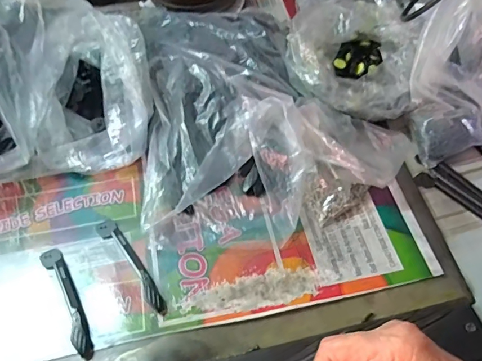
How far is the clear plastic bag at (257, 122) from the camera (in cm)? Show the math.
Edges: (146, 151), (411, 151)
Physical size ~ 26.5 cm
Apparent size = 411 - 146 = 265 px
Focal length ~ 410 px
Distance = focal length * physical size / apparent size = 410 * 26.5 / 265 = 41.0 cm
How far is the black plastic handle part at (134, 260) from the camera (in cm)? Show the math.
Edges: (103, 222), (166, 313)
Physical size ~ 9.4 cm
Apparent size = sqrt((166 - 103)**2 + (313 - 222)**2) = 111 px
Distance = focal length * physical size / apparent size = 410 * 9.4 / 111 = 34.7 cm
